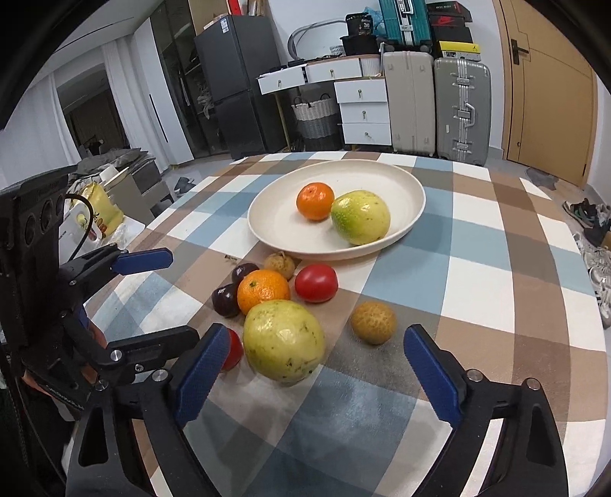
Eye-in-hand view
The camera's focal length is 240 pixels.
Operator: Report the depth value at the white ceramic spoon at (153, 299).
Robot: I can't see the white ceramic spoon here.
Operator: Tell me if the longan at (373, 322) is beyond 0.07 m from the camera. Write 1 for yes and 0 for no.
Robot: 1
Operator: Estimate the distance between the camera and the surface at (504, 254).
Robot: 0.194 m.
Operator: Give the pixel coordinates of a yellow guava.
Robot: (283, 340)
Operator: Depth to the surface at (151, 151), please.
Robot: 2.866 m.
